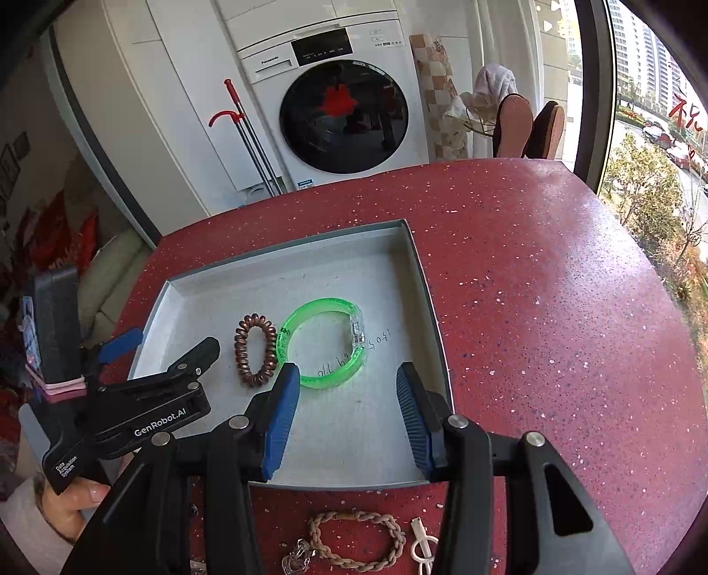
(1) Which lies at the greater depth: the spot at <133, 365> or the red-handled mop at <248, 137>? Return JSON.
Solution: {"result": "red-handled mop at <248, 137>"}
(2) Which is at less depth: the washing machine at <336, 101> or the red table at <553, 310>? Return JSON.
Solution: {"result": "red table"}
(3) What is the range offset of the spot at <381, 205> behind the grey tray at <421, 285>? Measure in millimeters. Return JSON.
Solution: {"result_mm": 126}
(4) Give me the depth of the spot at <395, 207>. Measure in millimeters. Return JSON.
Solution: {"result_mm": 313}
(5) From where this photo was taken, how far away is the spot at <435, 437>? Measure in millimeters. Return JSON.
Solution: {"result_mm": 72}
